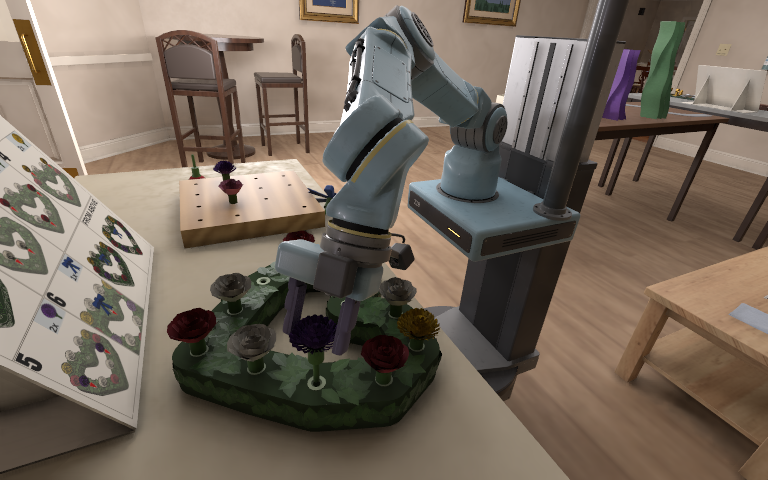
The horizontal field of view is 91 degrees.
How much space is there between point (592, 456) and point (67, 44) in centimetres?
446.7

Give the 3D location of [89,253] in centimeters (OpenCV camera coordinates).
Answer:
(-42.0, 1.9, 54.4)

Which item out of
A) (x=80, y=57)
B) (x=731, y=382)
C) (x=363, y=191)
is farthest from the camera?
(x=80, y=57)

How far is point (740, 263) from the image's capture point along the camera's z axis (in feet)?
5.24

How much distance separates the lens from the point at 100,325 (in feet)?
1.54

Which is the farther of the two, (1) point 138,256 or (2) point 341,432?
(1) point 138,256

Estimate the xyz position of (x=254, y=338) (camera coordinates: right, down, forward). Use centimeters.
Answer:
(-14.2, 10.8, 41.9)

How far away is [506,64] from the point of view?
5.70m

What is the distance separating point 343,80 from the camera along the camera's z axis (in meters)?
4.79

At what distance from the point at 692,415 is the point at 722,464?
0.618 feet

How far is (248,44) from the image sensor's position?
3.42 m

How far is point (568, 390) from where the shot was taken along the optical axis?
1503mm

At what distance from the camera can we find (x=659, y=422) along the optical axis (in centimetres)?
139.8

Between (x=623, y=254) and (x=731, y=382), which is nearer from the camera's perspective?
(x=731, y=382)

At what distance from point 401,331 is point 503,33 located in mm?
6072

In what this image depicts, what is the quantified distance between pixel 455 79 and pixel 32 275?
712 millimetres

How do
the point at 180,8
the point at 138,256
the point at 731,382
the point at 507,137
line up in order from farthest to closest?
the point at 180,8, the point at 731,382, the point at 507,137, the point at 138,256

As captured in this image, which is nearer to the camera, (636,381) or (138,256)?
(138,256)

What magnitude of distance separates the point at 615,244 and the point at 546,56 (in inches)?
83.22

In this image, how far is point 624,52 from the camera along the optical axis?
7.247 feet

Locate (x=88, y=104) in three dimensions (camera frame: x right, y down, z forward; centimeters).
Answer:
(-263.4, -120.8, 340.4)

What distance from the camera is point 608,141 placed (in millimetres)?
5398

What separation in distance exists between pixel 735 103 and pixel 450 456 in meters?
3.48
